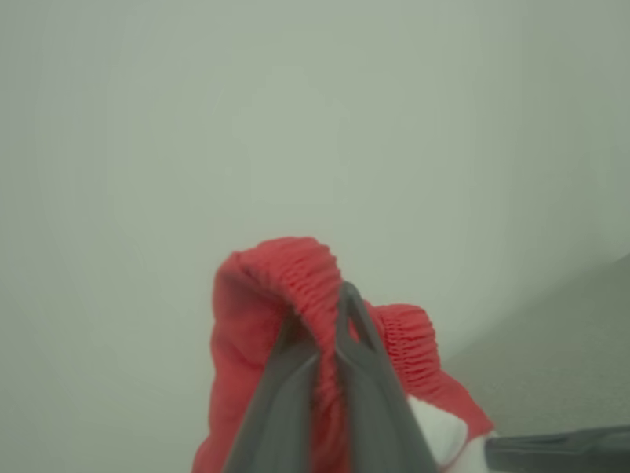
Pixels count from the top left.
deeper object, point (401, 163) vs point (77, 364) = Point (401, 163).
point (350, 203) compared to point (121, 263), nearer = Point (121, 263).
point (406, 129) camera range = 0.683 meters.
